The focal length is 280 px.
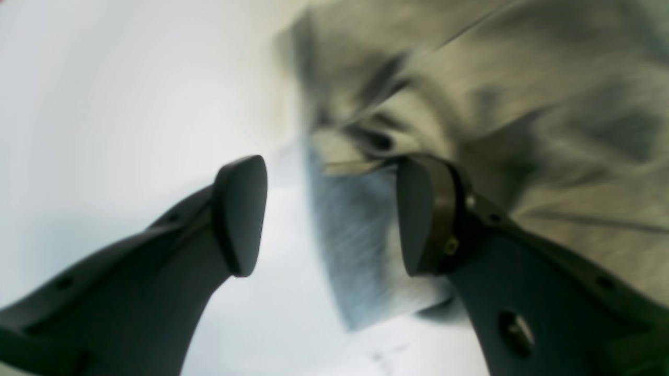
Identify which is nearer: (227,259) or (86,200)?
(227,259)

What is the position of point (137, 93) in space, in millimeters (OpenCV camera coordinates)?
(-125, -60, 174)

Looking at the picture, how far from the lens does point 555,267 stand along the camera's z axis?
5.6 centimetres

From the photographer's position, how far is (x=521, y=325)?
0.065m

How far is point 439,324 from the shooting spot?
4.93 inches

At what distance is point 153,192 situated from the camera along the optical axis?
173 mm

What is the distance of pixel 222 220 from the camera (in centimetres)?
8.0

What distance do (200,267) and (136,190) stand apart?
0.134 meters

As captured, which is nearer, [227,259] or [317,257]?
[227,259]

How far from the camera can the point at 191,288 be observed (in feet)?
0.243

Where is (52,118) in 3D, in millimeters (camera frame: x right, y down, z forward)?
(-188, -47, 182)

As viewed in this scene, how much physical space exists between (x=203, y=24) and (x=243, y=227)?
0.461 feet

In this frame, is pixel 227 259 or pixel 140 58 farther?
pixel 140 58

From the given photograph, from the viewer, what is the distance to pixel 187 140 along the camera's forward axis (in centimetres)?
16.8

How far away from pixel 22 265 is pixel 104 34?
0.525 ft

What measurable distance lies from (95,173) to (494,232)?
8.75 inches

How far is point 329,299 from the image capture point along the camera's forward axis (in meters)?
0.140

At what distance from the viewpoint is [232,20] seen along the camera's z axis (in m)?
0.162

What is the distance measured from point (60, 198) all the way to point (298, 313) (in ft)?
0.567

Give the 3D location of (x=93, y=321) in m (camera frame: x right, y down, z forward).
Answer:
(-0.043, 0.023, 0.049)
